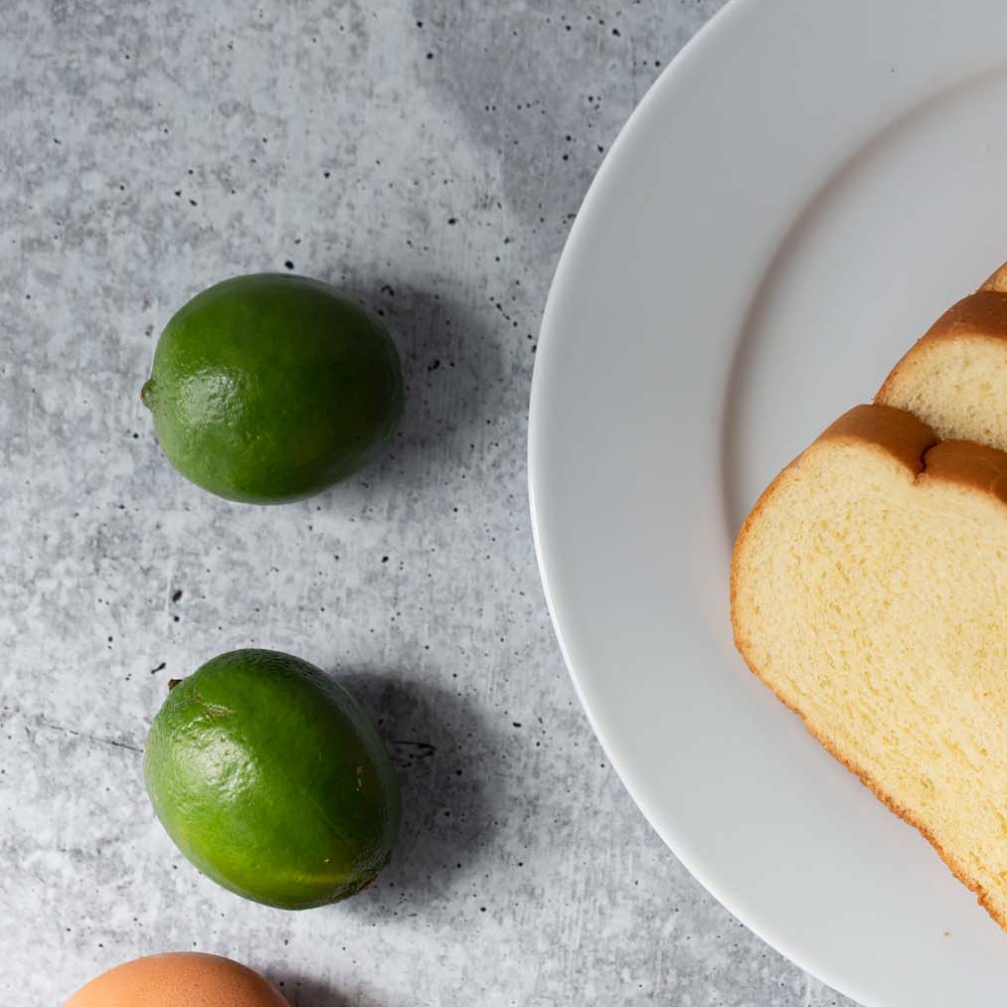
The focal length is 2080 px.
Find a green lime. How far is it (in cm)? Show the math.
Position in the image: (272, 388)
Edges: (145, 401), (401, 374)
Apparent span = √((401 − 145)² + (401 − 374)²) = 257 px
Real span ≈ 5.6 cm
Depth = focal length × real span ÷ apparent span = 2080 × 5.6 ÷ 257 = 45.3 cm
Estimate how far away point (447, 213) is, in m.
0.486
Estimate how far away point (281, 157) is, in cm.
48.6
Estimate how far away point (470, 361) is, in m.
0.488
